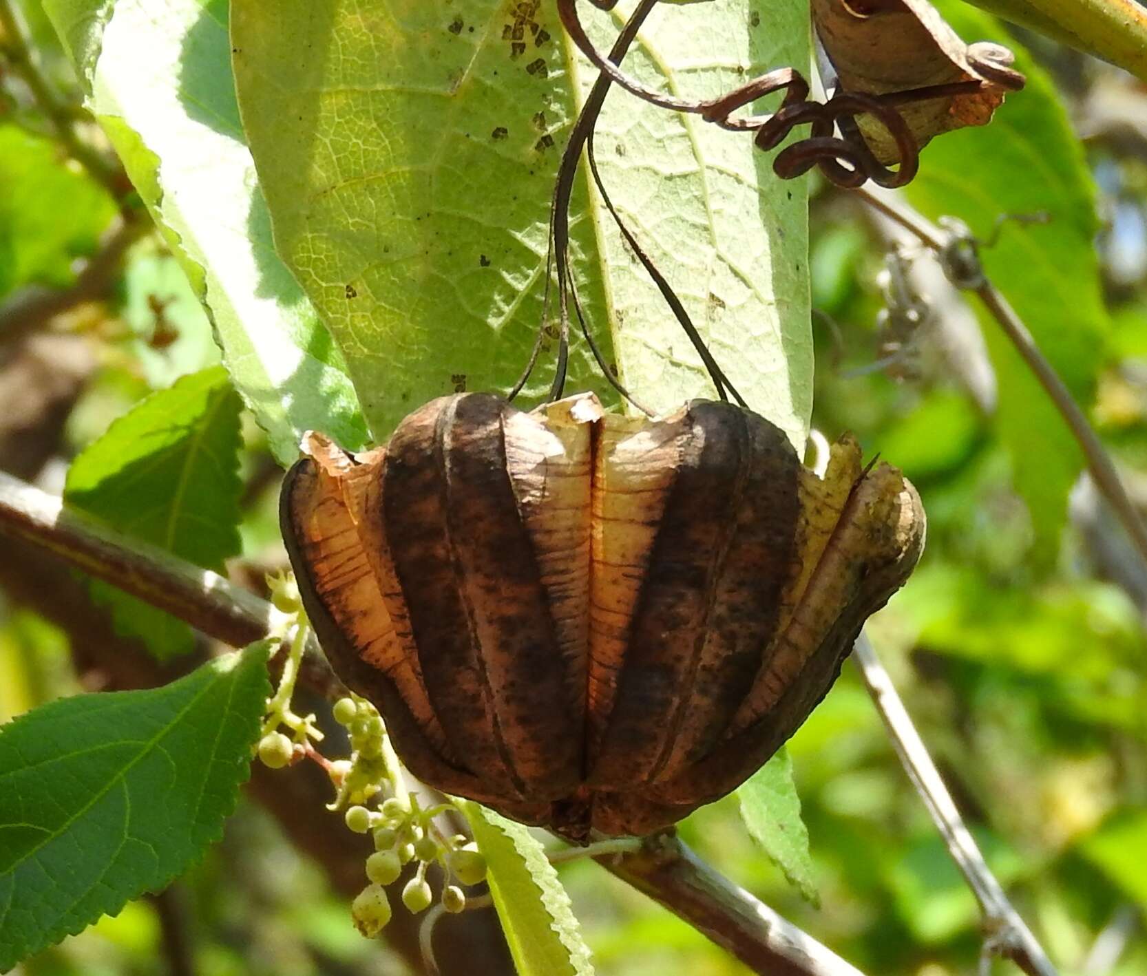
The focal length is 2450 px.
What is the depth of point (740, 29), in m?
0.175
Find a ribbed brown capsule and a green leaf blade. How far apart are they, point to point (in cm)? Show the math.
Ribbed brown capsule: pixel (593, 595), depth: about 14.5 cm
Green leaf blade: pixel (168, 490), depth: about 22.6 cm
Gap in the image plane: about 3.9 cm
Depth gap = 22.6 - 14.5 = 8.1 cm
Total distance = sqrt(gap in the image plane^2 + depth gap^2) = sqrt(3.9^2 + 8.1^2) = 9.0 cm
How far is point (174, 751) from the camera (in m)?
0.183
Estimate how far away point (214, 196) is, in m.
0.182
